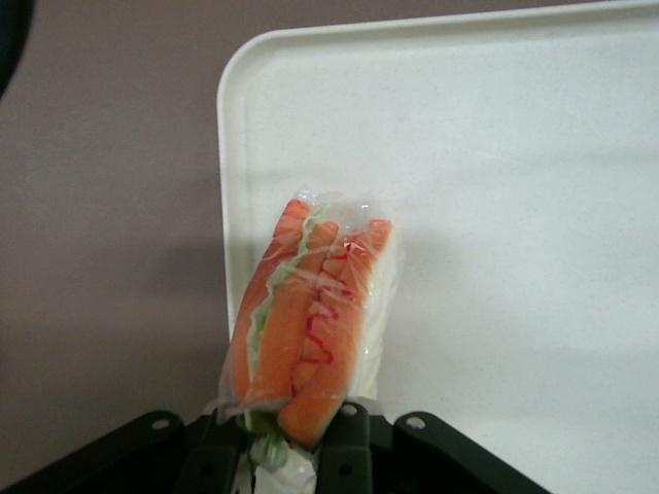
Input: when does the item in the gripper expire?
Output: Can't tell from the photo.
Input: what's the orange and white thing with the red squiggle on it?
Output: It looks like a hot dog style sandwich in clear plastic wrap.
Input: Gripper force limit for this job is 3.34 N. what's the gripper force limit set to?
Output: The gripper force limit is 3.34 N.
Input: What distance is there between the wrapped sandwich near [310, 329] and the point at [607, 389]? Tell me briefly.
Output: ~17.4 cm
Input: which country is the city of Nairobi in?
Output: Kenya
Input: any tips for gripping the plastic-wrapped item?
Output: Use a light grip so you don't crush it or tear the wrap.
